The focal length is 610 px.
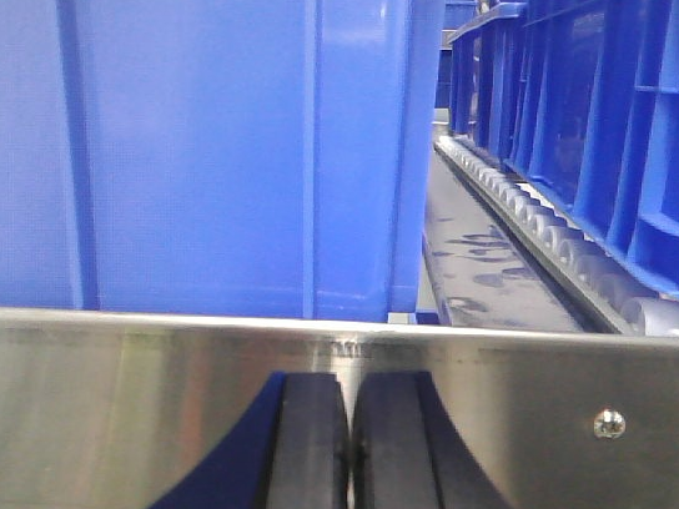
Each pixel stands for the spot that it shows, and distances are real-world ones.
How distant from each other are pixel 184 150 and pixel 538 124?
1.146 ft

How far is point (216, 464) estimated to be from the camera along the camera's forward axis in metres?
0.083

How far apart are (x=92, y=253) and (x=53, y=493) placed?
0.083 metres

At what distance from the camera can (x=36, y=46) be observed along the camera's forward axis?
18.3 cm

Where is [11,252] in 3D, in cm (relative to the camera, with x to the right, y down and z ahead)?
(-10.3, -0.1, 19.6)

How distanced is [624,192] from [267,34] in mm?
202

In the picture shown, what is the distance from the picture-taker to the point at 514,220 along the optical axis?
474 millimetres

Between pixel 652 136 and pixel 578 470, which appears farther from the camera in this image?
pixel 652 136

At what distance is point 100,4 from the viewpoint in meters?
0.179

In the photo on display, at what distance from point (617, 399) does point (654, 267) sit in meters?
0.090

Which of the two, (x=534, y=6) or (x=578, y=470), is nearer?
(x=578, y=470)

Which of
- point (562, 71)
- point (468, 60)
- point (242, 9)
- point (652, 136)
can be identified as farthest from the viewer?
point (468, 60)

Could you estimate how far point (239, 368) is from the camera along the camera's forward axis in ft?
0.705

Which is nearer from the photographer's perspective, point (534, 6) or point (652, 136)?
point (652, 136)

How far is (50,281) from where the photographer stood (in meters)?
0.198

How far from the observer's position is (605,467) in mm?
202

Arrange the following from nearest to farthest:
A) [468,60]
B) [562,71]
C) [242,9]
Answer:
[242,9]
[562,71]
[468,60]

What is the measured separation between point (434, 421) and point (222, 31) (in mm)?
142

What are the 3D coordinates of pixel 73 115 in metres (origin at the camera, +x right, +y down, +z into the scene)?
(-0.080, -0.042, 0.185)

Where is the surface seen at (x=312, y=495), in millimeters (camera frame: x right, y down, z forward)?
(-3, 30, 78)

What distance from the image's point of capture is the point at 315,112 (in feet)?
0.598

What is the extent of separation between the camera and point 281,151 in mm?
199

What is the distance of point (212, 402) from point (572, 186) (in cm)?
29.9
